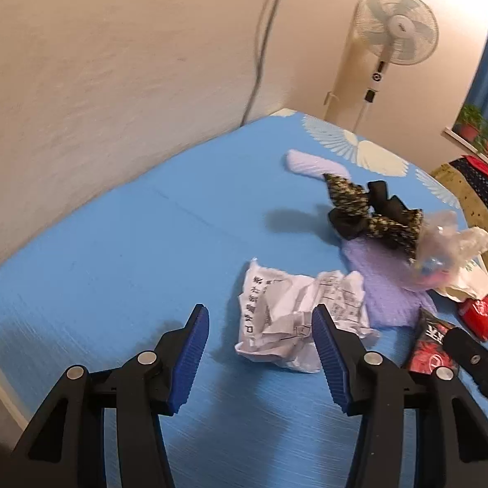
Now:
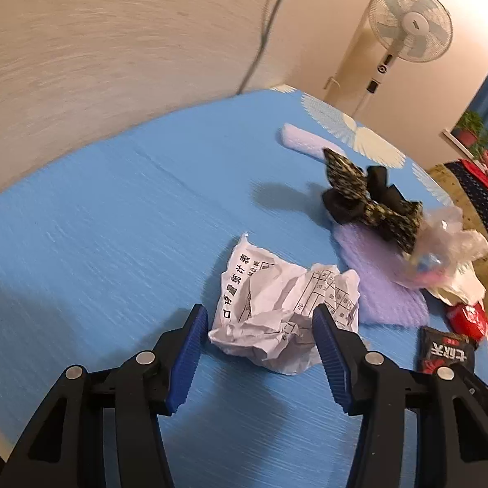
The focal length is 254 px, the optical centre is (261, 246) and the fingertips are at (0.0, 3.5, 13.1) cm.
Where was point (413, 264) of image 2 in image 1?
[417, 269]
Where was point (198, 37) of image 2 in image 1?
[199, 78]
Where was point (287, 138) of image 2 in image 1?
[292, 164]
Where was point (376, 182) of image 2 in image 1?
[376, 196]
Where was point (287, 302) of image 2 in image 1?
[301, 309]
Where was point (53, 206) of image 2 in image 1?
[85, 246]
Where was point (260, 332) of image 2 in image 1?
[277, 339]
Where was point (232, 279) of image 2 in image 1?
[249, 299]
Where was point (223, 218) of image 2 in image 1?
[238, 246]
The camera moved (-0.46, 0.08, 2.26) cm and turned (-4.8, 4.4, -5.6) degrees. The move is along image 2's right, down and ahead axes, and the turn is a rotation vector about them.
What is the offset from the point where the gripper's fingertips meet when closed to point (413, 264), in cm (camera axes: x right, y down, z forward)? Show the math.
Match in image 1: (417, 269)
Lens distortion: significant, but it mostly cancels in the depth
With the camera's turn undone = (417, 269) rotated by (4.8, -4.4, 5.6) degrees = (389, 261)
Parallax in x = 389 − 413 = -24 px
Pixels from centre = 389 − 261 = 128 px
Depth = (focal length × move right − pixels from centre × move ahead) ÷ parallax = (254 × (-0.46) − 128 × 2.26) ÷ (-24) = (-116.84 − 289.28) ÷ (-24) = -406.12 ÷ (-24) = 16.9 cm
Right of the camera ≈ 11.7 cm
Down from the camera ≈ 1.4 cm
Offset = (right, down, depth) − fingertips = (11.7, 1.4, 16.9) − (0.0, 3.5, 13.1) = (11.7, -2.1, 3.8) cm
Is that point where the fingertips would close? no
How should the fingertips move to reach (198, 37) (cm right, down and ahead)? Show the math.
Match in image 1: (199, 78)
Lens distortion: too large to triangulate
Estimated depth ≈ 19.2 cm
Right of the camera ≈ -6.6 cm
Down from the camera ≈ -21.7 cm
Offset = (right, down, depth) − fingertips = (-6.6, -21.7, 19.2) − (0.0, 3.5, 13.1) = (-6.6, -25.2, 6.1) cm
Is that point where the fingertips would close? no
